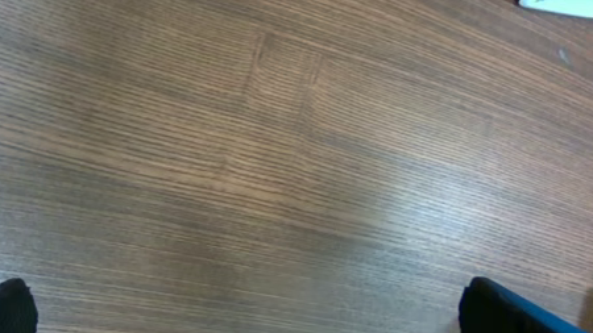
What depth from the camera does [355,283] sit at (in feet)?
0.921

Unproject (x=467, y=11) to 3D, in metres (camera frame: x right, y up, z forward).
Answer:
(0.109, 0.100, 0.283)

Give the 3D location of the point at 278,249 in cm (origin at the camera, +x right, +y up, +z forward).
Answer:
(-1.1, -5.0, 25.9)

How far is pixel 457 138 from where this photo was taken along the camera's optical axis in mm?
293

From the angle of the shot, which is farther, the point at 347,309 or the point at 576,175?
the point at 576,175

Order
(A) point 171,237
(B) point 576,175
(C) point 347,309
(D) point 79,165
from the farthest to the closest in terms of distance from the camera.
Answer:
1. (B) point 576,175
2. (C) point 347,309
3. (A) point 171,237
4. (D) point 79,165

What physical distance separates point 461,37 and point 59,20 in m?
0.239

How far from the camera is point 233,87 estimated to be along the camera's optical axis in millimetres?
236

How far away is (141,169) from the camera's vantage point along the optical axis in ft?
0.737

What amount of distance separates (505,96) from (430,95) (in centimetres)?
5.9

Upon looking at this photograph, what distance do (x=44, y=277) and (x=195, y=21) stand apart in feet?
0.520

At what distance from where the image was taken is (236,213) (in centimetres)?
24.7

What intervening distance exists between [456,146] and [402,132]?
0.139ft

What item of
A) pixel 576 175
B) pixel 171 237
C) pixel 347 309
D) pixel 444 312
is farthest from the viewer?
pixel 576 175

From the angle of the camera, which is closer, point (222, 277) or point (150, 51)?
point (150, 51)

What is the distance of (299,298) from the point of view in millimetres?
269

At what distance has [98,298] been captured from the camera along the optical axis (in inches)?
8.89

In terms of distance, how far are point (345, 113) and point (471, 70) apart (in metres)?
0.093

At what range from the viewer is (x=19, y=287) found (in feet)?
0.281

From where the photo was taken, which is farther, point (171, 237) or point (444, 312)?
point (444, 312)

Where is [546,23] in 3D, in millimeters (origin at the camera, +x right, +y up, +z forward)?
(169, 98, 306)

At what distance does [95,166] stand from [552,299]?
1.106 feet

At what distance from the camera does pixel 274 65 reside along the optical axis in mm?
243
